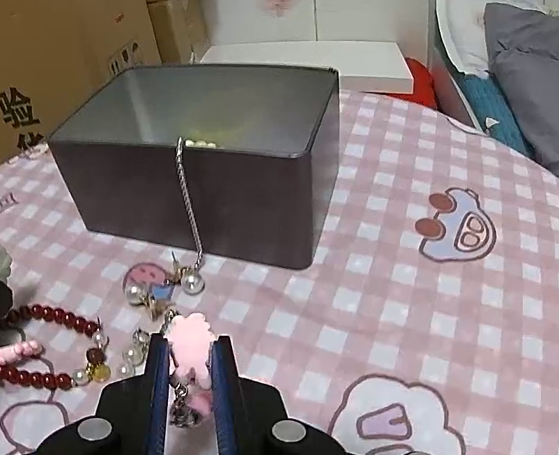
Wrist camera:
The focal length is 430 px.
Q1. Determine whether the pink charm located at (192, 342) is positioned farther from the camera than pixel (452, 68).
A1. no

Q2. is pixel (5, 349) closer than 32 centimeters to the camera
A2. yes

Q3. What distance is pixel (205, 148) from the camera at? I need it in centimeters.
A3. 17.7 centimeters

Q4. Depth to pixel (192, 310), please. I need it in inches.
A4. 7.8 inches

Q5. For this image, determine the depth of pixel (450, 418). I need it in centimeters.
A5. 15.4 centimeters

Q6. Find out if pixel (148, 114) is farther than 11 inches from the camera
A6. no

